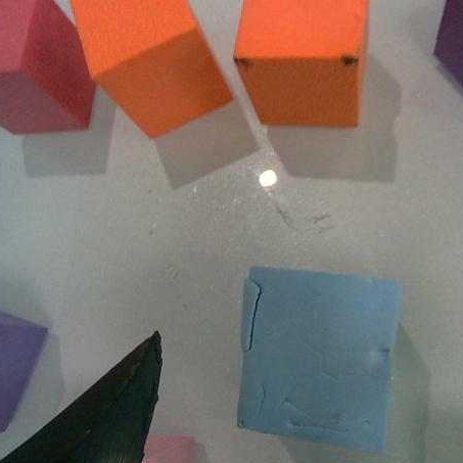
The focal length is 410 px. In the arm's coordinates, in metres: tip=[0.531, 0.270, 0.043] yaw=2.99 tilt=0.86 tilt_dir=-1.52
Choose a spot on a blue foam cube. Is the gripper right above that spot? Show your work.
Blue foam cube: at (317, 329)
Going straight down, the gripper lands at: (330, 354)
Error right in the image ≈ -0.004 m
Error up in the image ≈ 0.009 m
Image right, in the arm's axes = (cos(yaw), sin(yaw)) = (cos(2.99), sin(2.99)) = (-0.989, 0.151)
Image up, in the arm's axes = (-sin(yaw), cos(yaw)) = (-0.151, -0.989)
Move = error right × image right + error up × image up = -0.004 × (-0.989, 0.151) + 0.009 × (-0.151, -0.989) = (0.003, -0.010) m
Target = tip + move = (0.531, 0.270) + (0.003, -0.010) = (0.534, 0.260) m
Distance to move = √(0.003² + (-0.010)²) = 0.010 m
Lined up (within 0.02 m)? 0.010 < 0.02, so yes
